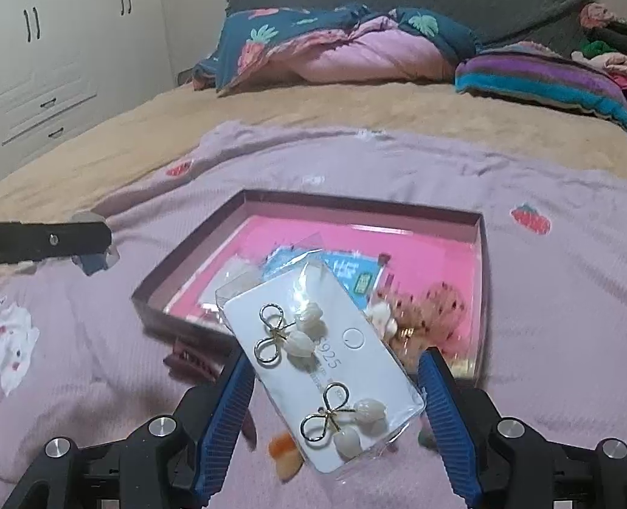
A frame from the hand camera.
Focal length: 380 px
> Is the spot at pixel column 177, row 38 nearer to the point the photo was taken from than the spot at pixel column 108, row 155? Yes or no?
no
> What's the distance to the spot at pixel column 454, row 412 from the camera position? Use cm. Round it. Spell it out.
eight centimetres
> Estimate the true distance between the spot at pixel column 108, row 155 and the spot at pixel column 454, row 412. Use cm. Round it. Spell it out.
one hundred five centimetres
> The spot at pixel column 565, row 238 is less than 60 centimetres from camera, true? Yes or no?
yes
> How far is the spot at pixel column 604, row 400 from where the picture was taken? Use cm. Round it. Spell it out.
twenty-one centimetres
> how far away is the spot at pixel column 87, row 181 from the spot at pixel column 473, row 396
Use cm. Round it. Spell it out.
eighty-nine centimetres
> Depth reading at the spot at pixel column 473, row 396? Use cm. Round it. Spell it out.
eight centimetres
